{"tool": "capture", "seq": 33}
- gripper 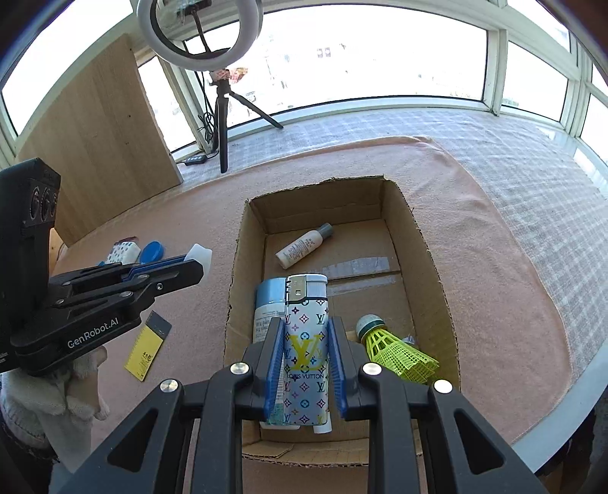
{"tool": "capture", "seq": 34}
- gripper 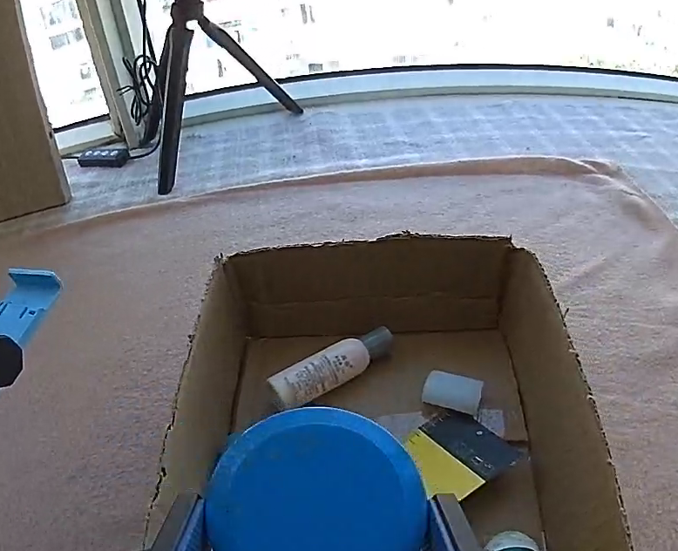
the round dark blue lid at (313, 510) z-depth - 4.0 inches.
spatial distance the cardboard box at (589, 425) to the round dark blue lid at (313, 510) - 5.6 inches.
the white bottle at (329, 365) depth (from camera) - 10.7 inches.
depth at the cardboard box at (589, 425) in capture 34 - 7.6 inches.
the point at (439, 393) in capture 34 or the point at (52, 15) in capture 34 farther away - The point at (52, 15) in capture 34.
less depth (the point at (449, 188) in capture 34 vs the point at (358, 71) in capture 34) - The point at (449, 188) in capture 34.
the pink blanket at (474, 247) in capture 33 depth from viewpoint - 9.4 inches.
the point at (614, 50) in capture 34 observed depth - 24.7 inches.
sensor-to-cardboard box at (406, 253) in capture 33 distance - 8.8 inches.
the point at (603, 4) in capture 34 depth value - 23.1 inches.
